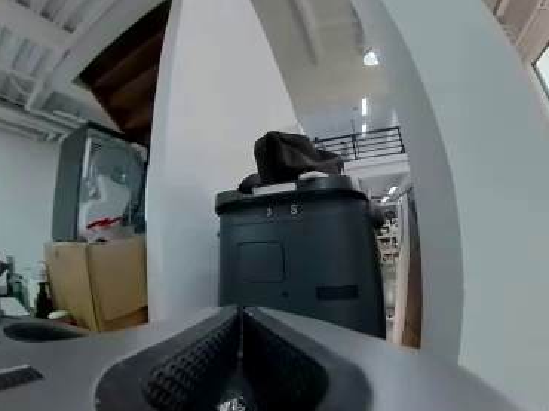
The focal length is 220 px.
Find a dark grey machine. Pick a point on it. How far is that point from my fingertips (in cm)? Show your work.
Where the fingertips would meet: pixel (229, 299), depth: about 10.7 cm
Dark grey machine: pixel (297, 248), depth: about 62.9 cm
Forward = object depth - fingertip depth = 62.9 - 10.7 = 52.2 cm
Right of the fingertips: about 16.3 cm
Down from the fingertips: about 10.5 cm
Total distance = sqrt(forward^2 + right^2 + down^2) = sqrt(52.2^2 + 16.3^2 + 10.5^2) = 55.7 cm
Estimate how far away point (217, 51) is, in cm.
128.6
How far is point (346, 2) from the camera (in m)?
3.78
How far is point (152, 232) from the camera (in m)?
0.79
